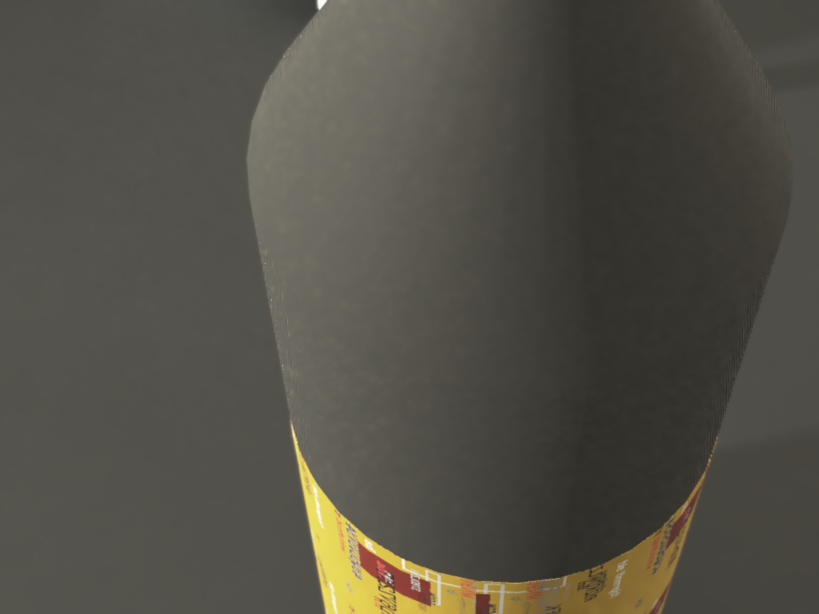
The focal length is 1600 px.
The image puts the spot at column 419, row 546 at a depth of 30 cm.
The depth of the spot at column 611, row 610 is 33 cm.
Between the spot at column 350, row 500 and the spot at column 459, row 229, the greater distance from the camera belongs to the spot at column 350, row 500.
